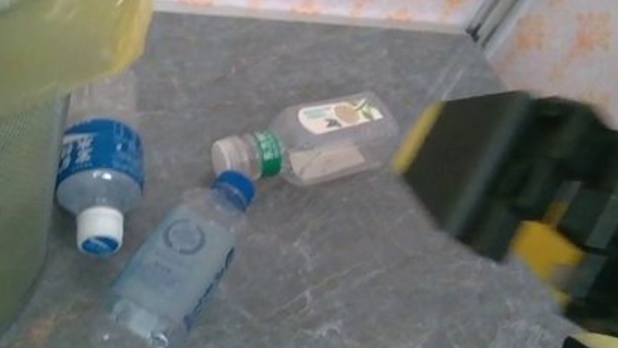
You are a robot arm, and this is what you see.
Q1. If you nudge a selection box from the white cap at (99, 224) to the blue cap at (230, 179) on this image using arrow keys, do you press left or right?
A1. right

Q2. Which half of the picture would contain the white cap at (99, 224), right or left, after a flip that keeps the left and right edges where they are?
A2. left

